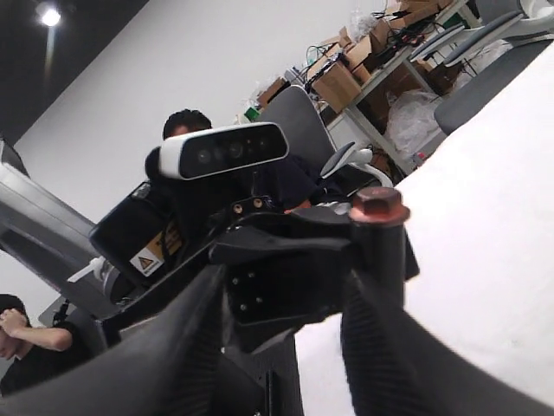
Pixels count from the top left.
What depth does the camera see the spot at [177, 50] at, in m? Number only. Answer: 3.529
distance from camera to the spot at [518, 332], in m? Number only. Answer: 0.318
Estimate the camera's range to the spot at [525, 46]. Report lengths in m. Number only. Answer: 1.577
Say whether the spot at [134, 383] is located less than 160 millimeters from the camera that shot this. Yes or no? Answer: yes
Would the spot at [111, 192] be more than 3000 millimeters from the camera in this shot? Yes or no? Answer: yes
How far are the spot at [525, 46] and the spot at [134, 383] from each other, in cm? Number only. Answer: 186.0
